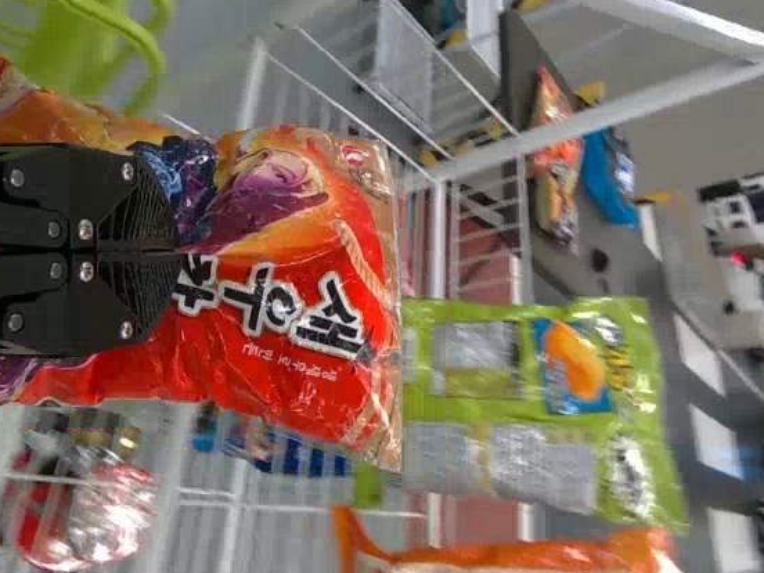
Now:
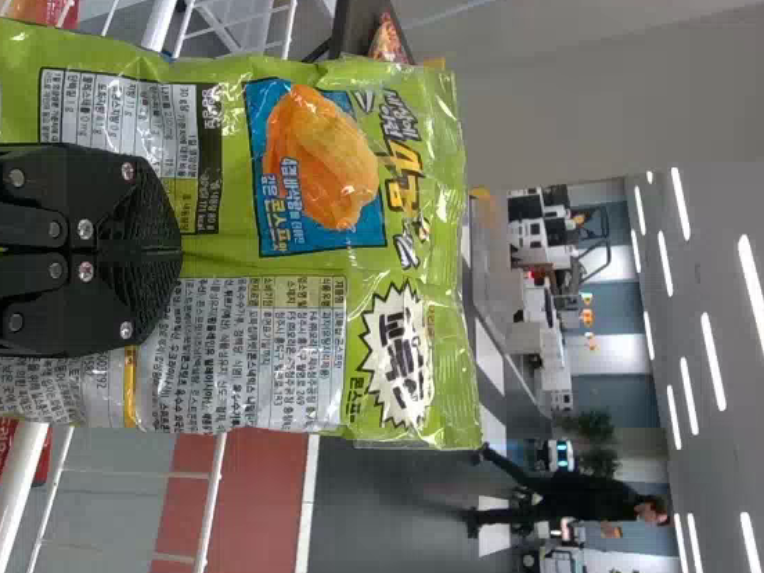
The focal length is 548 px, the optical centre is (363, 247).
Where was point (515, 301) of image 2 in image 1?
[722, 291]
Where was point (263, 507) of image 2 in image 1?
[486, 514]
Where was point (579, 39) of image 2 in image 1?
hidden
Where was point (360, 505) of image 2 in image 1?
[577, 515]
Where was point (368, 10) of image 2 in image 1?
[527, 71]
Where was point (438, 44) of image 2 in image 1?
[595, 70]
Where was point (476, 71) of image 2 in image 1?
[639, 86]
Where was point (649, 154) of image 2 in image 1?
out of view
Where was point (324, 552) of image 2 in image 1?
hidden
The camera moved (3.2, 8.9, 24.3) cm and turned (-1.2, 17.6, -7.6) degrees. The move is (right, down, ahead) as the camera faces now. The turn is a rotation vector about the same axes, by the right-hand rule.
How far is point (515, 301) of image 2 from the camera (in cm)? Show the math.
In image 1: (722, 291)
Lens distortion: small
With the camera's turn undone = (722, 291) rotated by (1.2, -17.6, 7.6) degrees = (510, 305)
Shift in x = 510 − 515 = -5 px, too small to triangulate
Depth by eye ≈ 672.9 cm
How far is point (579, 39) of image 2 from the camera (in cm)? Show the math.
In image 1: hidden, so can't triangulate
Depth by eye ≈ 167.4 cm
